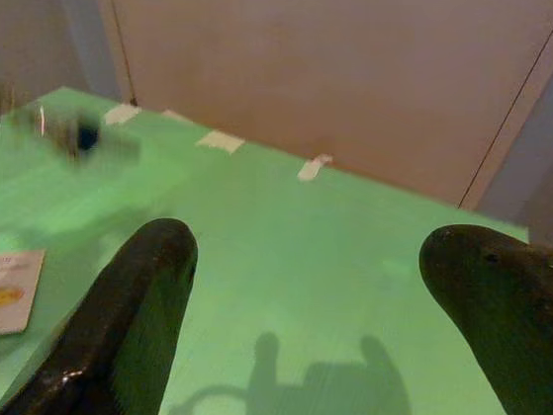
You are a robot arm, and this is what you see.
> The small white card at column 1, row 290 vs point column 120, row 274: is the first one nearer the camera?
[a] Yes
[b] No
b
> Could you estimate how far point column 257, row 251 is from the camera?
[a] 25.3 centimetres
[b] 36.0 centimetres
b
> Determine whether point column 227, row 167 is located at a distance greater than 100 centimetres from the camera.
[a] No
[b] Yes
a
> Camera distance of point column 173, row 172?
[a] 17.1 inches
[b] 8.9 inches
a
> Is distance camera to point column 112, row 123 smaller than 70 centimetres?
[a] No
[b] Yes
b
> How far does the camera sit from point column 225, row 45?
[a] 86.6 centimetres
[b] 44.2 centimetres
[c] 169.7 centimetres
a
